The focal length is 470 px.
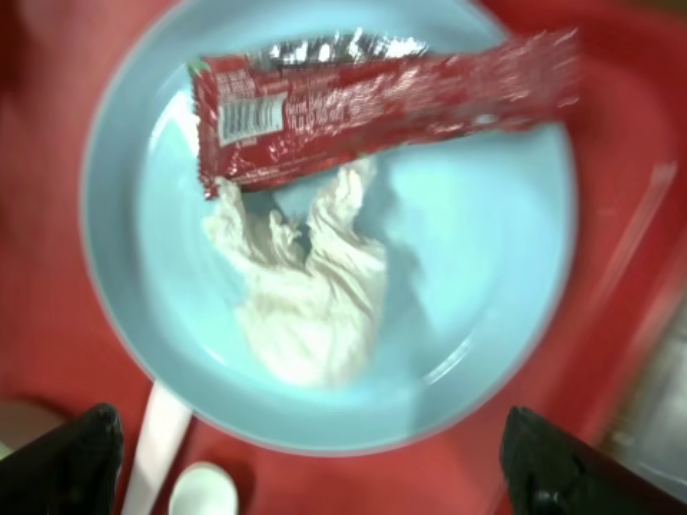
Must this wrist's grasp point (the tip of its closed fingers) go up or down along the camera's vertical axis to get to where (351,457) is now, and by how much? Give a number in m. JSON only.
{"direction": "down", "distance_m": 0.056}

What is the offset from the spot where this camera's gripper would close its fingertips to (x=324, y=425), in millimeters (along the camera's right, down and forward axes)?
(-1, 36, 102)

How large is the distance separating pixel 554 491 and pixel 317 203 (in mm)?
122

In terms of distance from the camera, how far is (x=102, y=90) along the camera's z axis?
195 mm

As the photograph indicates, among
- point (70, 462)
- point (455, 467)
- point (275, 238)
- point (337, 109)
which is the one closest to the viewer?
point (70, 462)

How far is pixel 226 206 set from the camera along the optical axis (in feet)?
0.57

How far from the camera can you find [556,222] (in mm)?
163

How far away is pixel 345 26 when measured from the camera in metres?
0.16

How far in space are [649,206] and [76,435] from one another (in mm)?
194

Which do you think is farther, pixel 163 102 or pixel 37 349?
pixel 37 349

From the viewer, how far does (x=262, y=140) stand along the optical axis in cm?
17.0

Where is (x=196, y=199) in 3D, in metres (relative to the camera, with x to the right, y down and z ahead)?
(-0.063, -0.025, 0.195)

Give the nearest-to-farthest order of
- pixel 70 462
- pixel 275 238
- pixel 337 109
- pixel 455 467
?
pixel 70 462 → pixel 337 109 → pixel 275 238 → pixel 455 467

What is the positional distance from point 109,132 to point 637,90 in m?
0.20

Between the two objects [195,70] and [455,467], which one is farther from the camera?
[455,467]

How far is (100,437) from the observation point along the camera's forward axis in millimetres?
83

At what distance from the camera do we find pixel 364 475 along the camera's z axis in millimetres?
212

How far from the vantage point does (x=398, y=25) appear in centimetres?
15.9

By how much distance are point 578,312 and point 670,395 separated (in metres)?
0.05

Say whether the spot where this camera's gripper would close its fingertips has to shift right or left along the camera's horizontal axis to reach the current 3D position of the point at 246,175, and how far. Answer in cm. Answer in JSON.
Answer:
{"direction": "left", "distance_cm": 3.1}

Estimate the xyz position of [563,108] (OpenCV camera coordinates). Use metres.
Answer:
(0.067, -0.046, 0.146)

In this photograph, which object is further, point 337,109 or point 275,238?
point 275,238

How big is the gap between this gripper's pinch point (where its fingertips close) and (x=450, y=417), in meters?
0.10

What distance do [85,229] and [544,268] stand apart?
0.18 meters

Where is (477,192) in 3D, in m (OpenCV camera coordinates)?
(0.050, -0.024, 0.177)

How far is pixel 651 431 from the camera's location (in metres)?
0.19

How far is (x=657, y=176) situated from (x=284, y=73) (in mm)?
141
